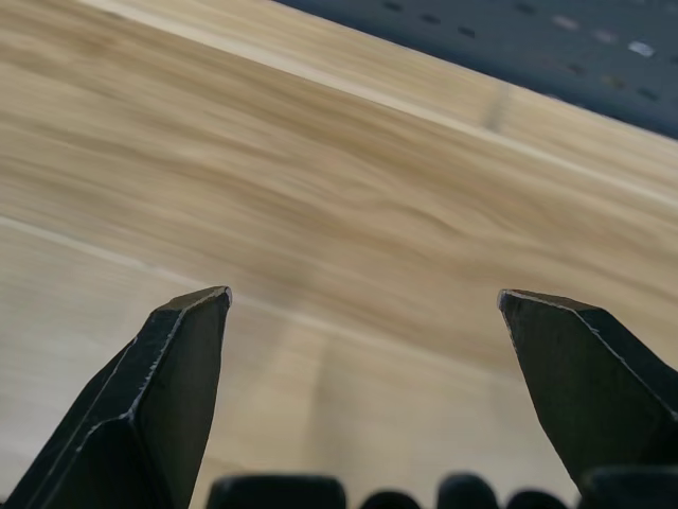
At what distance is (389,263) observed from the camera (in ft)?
0.635

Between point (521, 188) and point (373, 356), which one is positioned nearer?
point (373, 356)

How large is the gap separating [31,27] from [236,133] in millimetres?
117

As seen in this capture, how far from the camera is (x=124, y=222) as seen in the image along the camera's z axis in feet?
0.582

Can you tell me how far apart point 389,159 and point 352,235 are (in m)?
0.051

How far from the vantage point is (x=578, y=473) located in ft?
0.241

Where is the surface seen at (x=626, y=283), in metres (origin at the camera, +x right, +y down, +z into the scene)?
(0.150, 0.015, 0.215)

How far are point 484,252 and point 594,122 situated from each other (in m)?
0.137

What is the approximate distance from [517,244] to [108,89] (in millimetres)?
216

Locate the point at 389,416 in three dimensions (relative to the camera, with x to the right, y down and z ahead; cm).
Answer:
(2.2, 6.5, 16.7)

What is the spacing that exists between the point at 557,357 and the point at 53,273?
0.176 m

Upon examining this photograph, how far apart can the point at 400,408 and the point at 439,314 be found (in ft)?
0.148

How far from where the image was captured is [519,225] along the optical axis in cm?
21.8

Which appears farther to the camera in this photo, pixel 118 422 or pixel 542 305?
pixel 542 305

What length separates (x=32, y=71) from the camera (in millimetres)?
198

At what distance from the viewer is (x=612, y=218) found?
23.2 cm

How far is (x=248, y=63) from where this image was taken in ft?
0.736

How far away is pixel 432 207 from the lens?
21.1cm

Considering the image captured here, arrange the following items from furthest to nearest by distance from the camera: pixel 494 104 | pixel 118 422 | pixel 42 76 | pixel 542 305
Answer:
pixel 494 104, pixel 42 76, pixel 542 305, pixel 118 422

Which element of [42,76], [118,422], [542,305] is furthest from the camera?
[42,76]

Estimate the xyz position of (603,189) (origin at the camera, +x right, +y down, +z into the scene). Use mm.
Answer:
(155, -37, 241)

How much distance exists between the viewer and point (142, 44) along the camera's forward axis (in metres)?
0.216

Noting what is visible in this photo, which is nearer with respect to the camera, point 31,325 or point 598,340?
point 598,340
